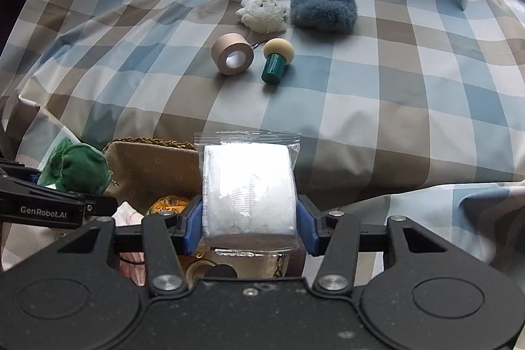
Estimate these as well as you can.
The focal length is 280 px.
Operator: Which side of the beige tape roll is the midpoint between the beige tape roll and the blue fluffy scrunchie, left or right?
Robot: Right
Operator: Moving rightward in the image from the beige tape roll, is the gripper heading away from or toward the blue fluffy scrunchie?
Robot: Toward
